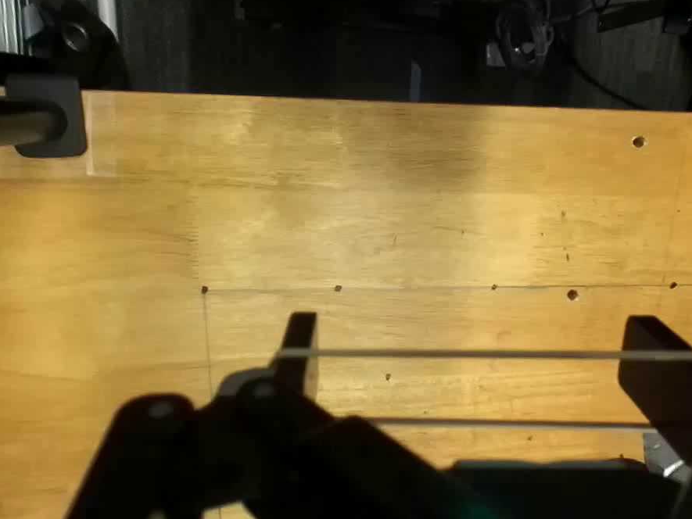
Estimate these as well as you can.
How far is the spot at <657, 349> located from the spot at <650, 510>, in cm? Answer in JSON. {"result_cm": 6.4}
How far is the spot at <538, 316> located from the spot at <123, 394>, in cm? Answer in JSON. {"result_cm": 34.2}
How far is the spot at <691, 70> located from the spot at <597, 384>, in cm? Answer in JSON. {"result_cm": 104.3}
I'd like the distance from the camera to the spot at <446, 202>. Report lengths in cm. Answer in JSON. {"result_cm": 44.5}
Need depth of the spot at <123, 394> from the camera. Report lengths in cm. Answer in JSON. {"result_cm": 45.9}
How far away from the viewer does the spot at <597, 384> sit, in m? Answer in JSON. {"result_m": 0.499}
